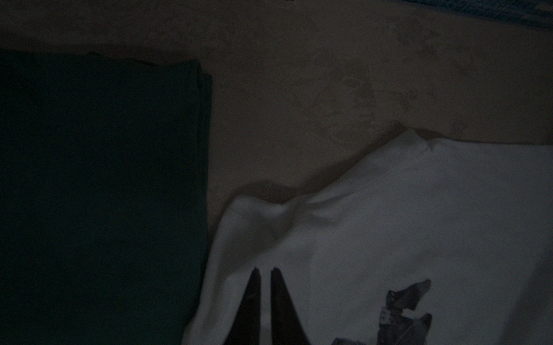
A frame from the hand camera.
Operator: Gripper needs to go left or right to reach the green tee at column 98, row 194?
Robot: left
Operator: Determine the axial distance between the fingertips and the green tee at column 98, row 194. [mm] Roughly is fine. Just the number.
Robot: 67
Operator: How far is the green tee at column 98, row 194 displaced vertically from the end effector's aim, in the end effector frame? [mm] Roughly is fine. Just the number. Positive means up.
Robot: +1
